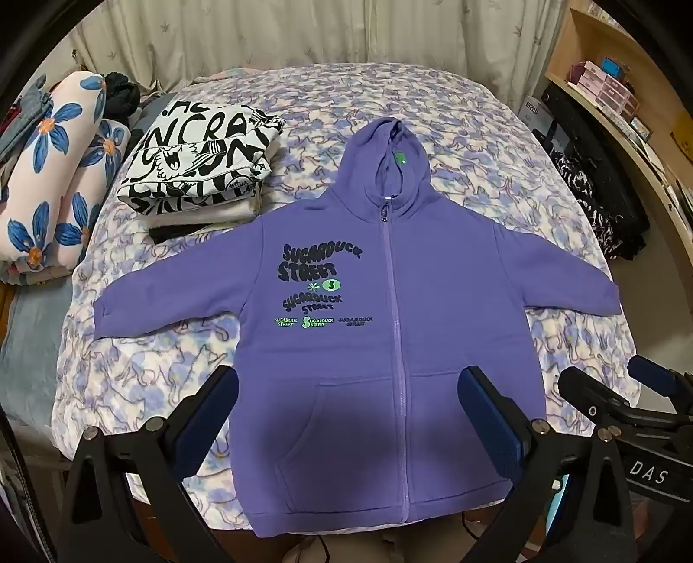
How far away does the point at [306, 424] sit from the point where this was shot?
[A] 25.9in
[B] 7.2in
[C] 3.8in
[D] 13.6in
D

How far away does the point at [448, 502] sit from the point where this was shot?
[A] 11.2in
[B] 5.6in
A

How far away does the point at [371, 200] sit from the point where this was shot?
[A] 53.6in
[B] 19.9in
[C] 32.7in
B

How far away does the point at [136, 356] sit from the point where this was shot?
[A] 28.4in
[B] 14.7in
B

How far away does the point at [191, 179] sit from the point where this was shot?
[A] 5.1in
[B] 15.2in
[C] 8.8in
B

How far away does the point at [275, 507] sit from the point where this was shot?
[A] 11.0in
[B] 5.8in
A

